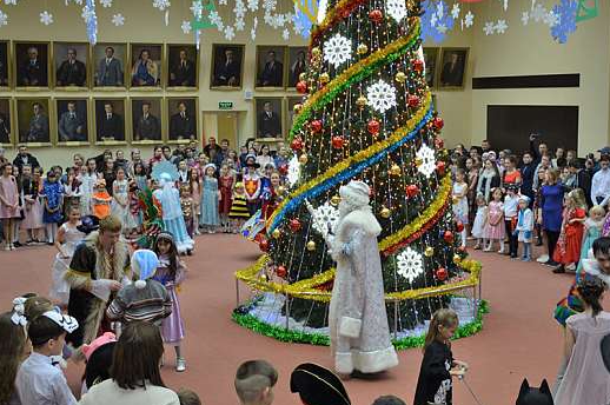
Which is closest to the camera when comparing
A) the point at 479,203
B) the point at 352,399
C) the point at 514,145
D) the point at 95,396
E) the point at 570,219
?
the point at 95,396

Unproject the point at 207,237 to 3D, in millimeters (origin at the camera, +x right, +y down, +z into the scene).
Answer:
(-2115, 756, 17379)

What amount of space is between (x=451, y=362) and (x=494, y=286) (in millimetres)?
7203

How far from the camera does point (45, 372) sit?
4.48 m

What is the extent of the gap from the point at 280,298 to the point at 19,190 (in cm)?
870

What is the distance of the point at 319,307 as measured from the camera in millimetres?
9635

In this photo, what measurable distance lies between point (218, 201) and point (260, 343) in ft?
29.7

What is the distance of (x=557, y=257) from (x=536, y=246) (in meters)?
2.83

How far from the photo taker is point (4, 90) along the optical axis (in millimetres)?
21337

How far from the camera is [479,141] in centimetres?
2690

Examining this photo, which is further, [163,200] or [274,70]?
[274,70]

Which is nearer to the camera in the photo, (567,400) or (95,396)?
(95,396)

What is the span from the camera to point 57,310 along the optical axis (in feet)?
16.0

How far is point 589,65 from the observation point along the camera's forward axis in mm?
21768

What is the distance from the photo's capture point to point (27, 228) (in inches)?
665

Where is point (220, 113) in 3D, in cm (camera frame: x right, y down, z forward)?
(-259, -273, 2451)

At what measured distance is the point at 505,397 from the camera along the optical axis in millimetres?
7465

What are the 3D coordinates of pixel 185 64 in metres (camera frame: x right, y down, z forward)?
(-3.49, -4.04, 23.25)

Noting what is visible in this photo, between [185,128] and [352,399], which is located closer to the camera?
[352,399]

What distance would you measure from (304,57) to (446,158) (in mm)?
15024

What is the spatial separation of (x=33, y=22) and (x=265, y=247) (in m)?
14.3

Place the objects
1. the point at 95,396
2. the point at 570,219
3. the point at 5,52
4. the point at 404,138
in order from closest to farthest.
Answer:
the point at 95,396
the point at 404,138
the point at 570,219
the point at 5,52

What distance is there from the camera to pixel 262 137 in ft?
80.4
